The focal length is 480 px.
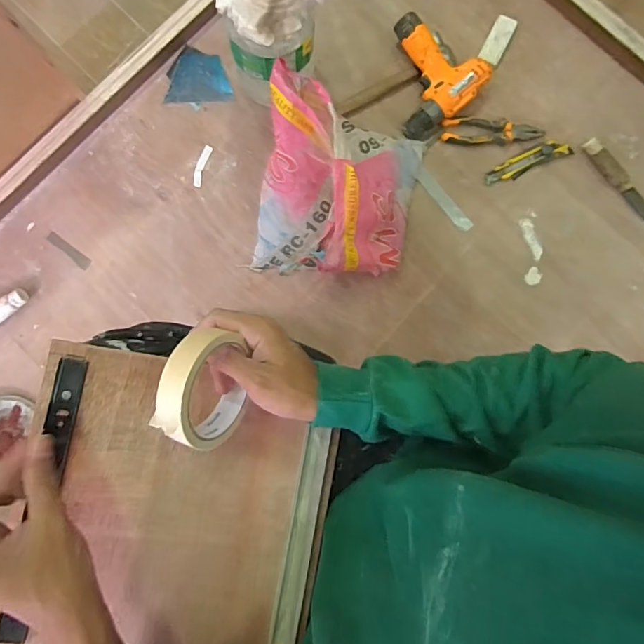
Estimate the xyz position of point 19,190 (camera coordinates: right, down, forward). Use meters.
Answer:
(-0.577, -0.252, 0.844)

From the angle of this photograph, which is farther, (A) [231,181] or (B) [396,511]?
(A) [231,181]

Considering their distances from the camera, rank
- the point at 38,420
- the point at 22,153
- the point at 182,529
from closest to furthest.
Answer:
the point at 38,420
the point at 182,529
the point at 22,153

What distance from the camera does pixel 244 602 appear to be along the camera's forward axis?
466mm

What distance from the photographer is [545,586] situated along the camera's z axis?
0.775ft

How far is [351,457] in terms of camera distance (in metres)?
0.503

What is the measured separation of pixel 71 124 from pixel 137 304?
14.26 inches

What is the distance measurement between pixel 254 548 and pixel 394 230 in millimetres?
579

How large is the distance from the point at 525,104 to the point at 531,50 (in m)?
0.122

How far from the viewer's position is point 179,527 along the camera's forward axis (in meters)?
0.448

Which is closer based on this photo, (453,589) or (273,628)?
(453,589)

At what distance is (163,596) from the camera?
0.443 meters

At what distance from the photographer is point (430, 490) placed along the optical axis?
38.0 centimetres

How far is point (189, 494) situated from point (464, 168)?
0.755m

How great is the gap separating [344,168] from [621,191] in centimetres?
56.0

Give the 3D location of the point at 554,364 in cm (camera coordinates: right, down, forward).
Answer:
(19.0, 3.2, 41.4)

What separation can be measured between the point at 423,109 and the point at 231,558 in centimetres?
79.3

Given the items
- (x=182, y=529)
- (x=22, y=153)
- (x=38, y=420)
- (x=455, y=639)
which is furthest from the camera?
(x=22, y=153)

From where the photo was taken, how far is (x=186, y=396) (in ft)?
1.164

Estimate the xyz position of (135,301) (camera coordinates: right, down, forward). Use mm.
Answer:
(-354, -42, 869)

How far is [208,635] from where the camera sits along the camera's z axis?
0.454m

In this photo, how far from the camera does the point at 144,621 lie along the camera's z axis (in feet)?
1.429
